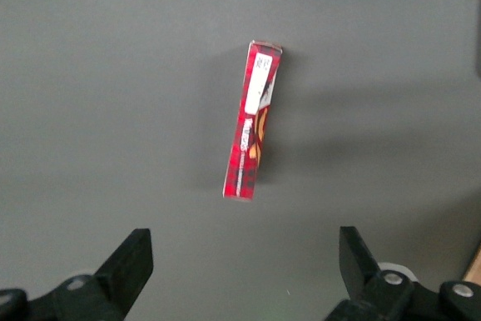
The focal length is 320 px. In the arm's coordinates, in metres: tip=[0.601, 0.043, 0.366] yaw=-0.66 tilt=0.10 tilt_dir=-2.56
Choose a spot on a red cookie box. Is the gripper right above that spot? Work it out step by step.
Red cookie box: pixel (252, 119)
Spot straight below the gripper: (264, 105)
Offset right in the picture ≈ -0.012 m
Offset up in the picture ≈ -0.006 m
Picture right, in the arm's axes = (cos(yaw), sin(yaw)) = (cos(-0.66), sin(-0.66)) = (0.790, -0.613)
Picture up, in the arm's axes = (-sin(yaw), cos(yaw)) = (0.613, 0.790)
Move = offset right * picture right + offset up * picture up = -0.012 * (0.790, -0.613) + (-0.006) * (0.613, 0.790) = (-0.013, 0.003) m
Target = tip + move = (0.601, 0.043) + (-0.013, 0.003) = (0.588, 0.046) m
Length of the move = sqrt((-0.013)^2 + 0.003^2) = 0.013 m
Lined up (within 0.02 m)? 0.013 < 0.02, so yes
